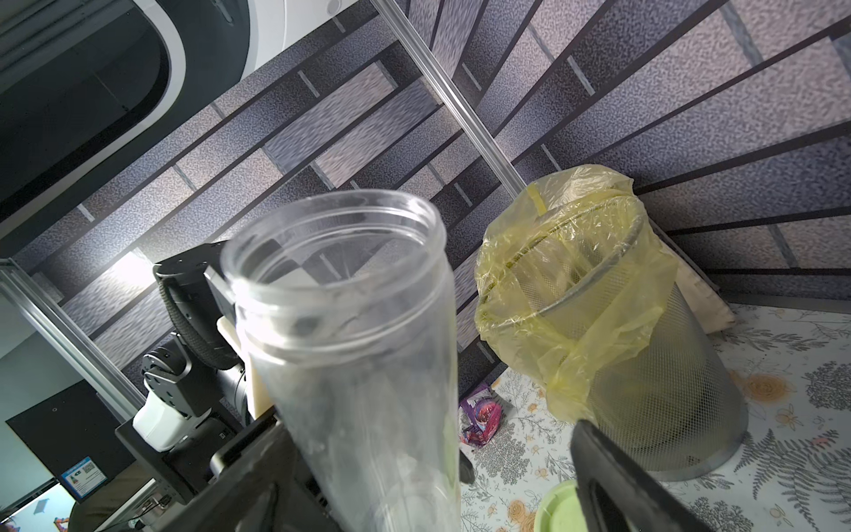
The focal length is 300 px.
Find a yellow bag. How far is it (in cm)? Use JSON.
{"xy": [574, 268], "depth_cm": 48.5}
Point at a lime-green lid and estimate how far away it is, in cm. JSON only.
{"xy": [560, 516], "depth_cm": 27.6}
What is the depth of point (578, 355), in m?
0.29
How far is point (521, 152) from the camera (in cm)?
74.0
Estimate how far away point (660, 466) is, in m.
0.36
